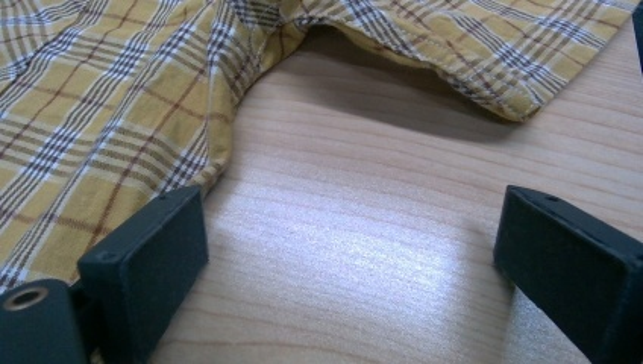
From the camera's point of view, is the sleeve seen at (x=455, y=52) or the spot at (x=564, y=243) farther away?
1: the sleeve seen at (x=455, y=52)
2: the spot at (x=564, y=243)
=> 1
